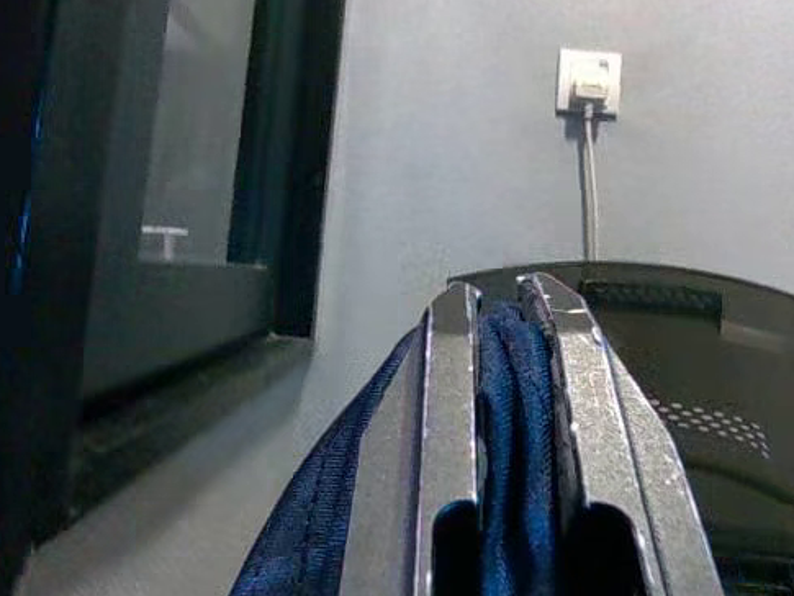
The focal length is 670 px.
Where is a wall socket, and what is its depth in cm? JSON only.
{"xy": [590, 81], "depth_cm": 91.5}
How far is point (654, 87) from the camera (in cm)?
91.6
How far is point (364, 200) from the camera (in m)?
0.892
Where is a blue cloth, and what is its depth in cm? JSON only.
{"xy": [511, 446], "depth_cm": 7.8}
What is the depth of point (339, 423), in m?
0.093
